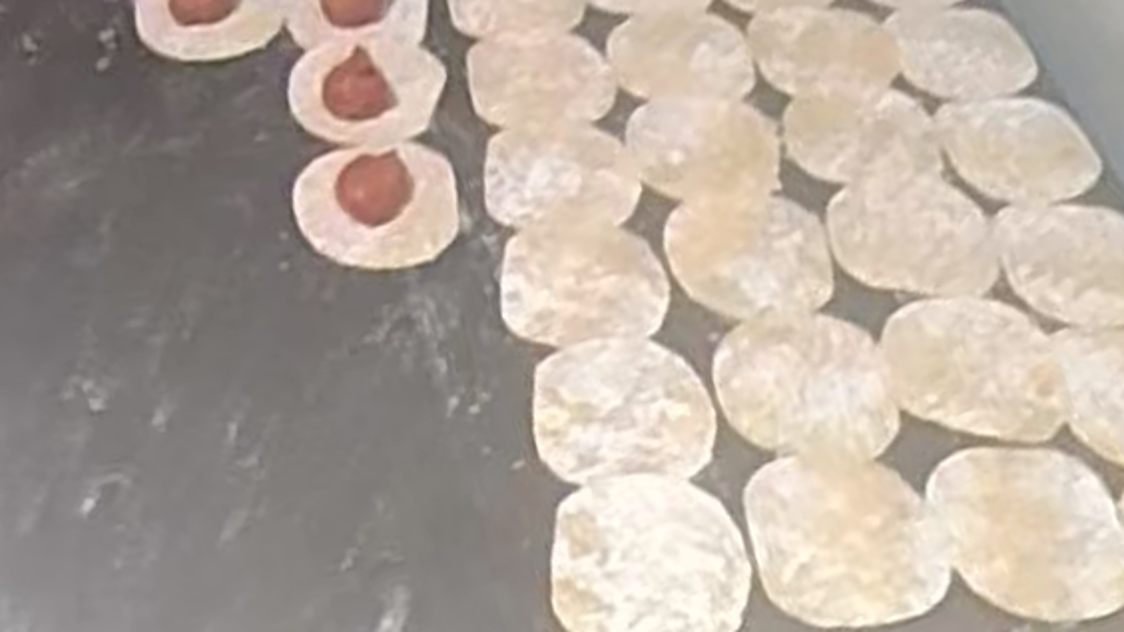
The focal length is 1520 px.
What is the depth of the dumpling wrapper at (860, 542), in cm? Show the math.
Opposite edges: (749, 543), (945, 543)
Actual size ≈ 8.1 cm
Size in the image = 945 - 749 = 196 px
Distance = focal length · actual size / size in the image = 1520 · 8.1 / 196 = 62.8 cm
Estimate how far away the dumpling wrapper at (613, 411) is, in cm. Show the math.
Opposite edges: (531, 411), (716, 411)
Actual size ≈ 8.2 cm
Size in the image = 716 - 531 = 185 px
Distance = focal length · actual size / size in the image = 1520 · 8.2 / 185 = 67.4 cm
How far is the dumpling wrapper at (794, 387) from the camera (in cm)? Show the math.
Opposite edges: (712, 389), (891, 390)
Actual size ≈ 8.1 cm
Size in the image = √((891 - 712)² + (390 - 389)²) = 179 px
Distance = focal length · actual size / size in the image = 1520 · 8.1 / 179 = 68.8 cm
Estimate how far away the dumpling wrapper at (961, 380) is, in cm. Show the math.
Opposite edges: (885, 368), (1060, 368)
Actual size ≈ 8.1 cm
Size in the image = 1060 - 885 = 175 px
Distance = focal length · actual size / size in the image = 1520 · 8.1 / 175 = 70.4 cm
